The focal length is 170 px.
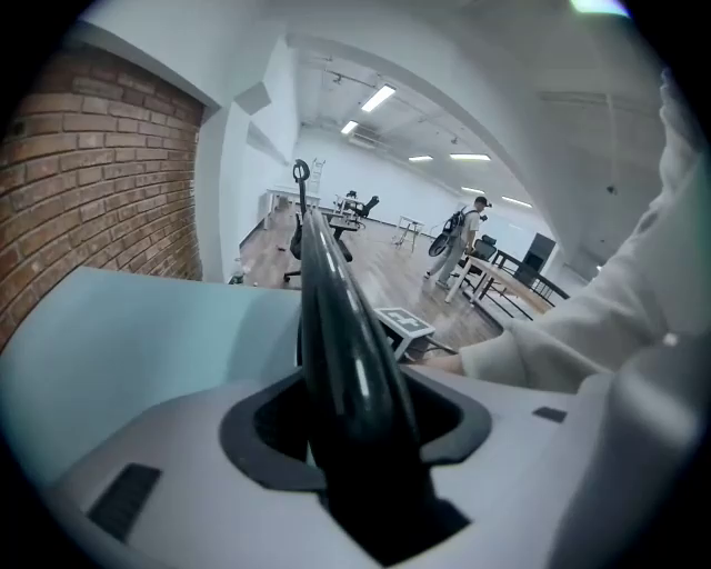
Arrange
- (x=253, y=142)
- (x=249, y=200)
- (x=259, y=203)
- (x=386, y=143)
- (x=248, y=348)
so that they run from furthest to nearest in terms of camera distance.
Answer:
(x=386, y=143)
(x=259, y=203)
(x=249, y=200)
(x=253, y=142)
(x=248, y=348)

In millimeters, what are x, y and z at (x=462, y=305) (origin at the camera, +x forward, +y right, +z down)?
(2400, 1707, 335)

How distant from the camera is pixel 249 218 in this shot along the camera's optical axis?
231.7 cm

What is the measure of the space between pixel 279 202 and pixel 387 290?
4.876 m

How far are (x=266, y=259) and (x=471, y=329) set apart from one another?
2824mm

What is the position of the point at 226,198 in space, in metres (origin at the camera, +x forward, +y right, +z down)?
(1.000, -0.977, -0.649)

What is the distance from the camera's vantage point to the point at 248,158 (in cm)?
162.2

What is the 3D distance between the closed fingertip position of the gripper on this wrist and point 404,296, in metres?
2.192

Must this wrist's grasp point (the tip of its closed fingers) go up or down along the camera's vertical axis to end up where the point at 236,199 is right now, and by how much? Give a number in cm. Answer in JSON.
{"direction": "up", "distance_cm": 78.7}

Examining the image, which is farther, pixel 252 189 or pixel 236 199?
pixel 252 189

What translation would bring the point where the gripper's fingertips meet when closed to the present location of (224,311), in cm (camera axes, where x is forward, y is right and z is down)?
(17.2, -26.7, 0.1)

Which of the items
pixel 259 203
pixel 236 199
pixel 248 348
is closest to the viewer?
pixel 248 348

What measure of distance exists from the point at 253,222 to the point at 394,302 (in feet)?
8.888

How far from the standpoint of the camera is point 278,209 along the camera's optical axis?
15.452 feet

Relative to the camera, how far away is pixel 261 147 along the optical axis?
6.392 ft

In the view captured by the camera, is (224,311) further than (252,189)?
No

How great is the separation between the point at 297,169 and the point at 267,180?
2232mm

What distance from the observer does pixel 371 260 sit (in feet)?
9.792

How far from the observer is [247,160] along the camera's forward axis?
1604 millimetres

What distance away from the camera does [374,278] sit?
243.8 cm

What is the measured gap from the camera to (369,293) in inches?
80.67

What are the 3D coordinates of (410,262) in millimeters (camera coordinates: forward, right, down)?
(3406, 1153, -448)

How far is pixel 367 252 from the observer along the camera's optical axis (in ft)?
10.740

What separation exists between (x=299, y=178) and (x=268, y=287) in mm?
1057

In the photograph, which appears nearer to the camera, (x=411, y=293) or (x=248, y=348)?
(x=248, y=348)

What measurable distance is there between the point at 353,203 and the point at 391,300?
4558 mm

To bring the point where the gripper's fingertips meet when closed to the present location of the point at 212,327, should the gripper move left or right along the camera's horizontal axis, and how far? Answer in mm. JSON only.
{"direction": "left", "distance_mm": 265}
